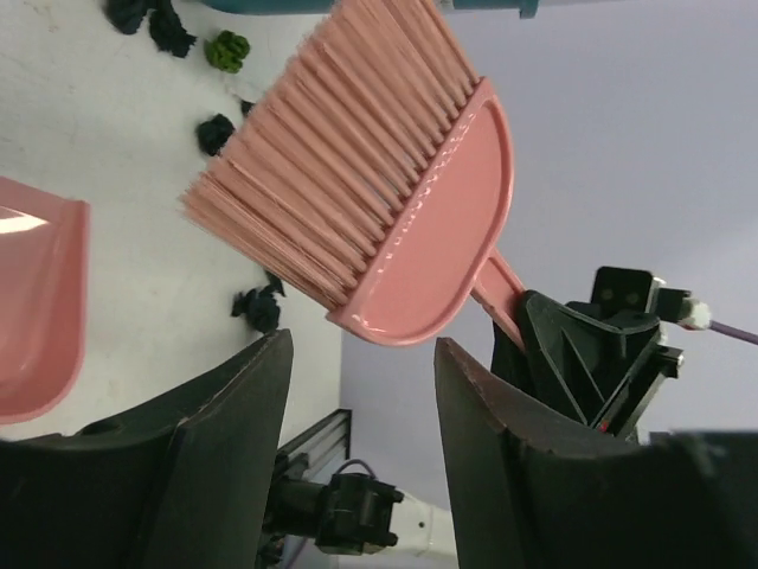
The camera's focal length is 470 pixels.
distance, fingertips to the handle at pixel (x=499, y=289) (inches): 3.7
approach-axis distance from the gripper tips to the pink dustpan at pixel (x=43, y=225) (inches): 4.4
the pink dustpan at pixel (x=43, y=225) sideways distance from gripper (inches): 7.4 left
tool tip to the pink bristled brush at pixel (x=361, y=183) along axis (inches): 2.0
